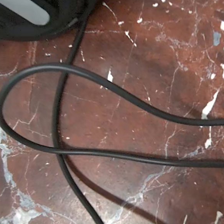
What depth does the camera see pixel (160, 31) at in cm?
The camera is 18.1 centimeters from pixel (160, 31).
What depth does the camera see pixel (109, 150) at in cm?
The camera is 18.2 centimeters from pixel (109, 150).
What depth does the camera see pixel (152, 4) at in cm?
The camera is 18.7 centimeters from pixel (152, 4).
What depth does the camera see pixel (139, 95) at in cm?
The camera is 17.9 centimeters from pixel (139, 95).
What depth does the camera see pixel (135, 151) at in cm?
The camera is 17.3 centimeters from pixel (135, 151).
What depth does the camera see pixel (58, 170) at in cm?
The camera is 19.7 centimeters from pixel (58, 170).
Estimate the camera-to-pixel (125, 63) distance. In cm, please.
Approximately 18.8 centimeters.
